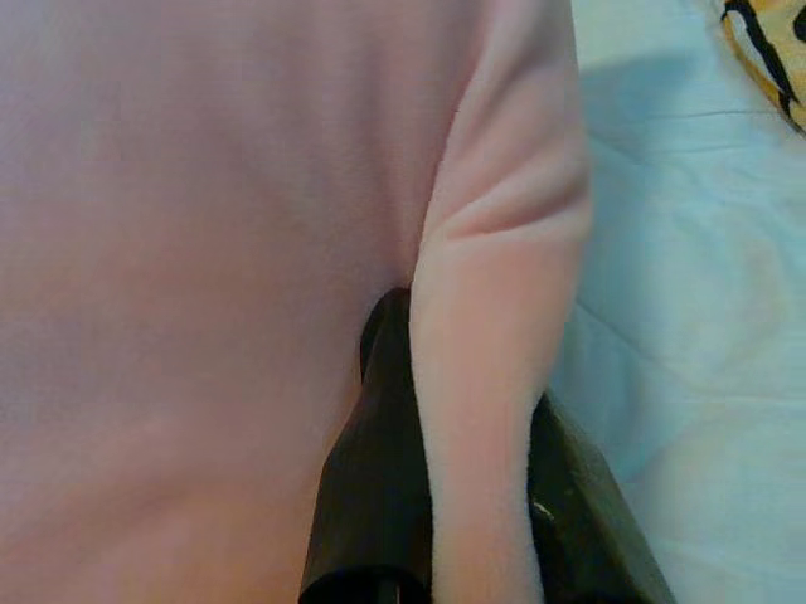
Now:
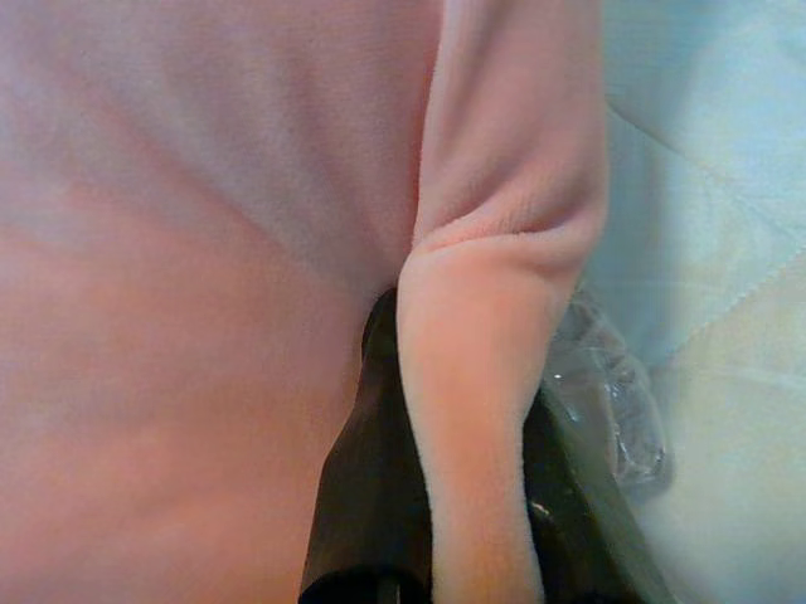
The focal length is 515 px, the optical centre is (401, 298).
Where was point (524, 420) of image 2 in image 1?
on the gripper
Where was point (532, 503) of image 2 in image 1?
on the gripper
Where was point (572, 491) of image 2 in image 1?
on the gripper
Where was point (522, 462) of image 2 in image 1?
on the gripper
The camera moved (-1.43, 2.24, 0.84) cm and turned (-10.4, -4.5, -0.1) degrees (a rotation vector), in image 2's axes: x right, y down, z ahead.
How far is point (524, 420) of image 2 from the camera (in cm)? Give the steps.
In image 1: it moves with the camera, so can't triangulate
Depth by eye ~ 6.2 cm
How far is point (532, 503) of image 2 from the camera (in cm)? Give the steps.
In image 1: it moves with the camera, so can't triangulate
Depth by eye ~ 5.7 cm
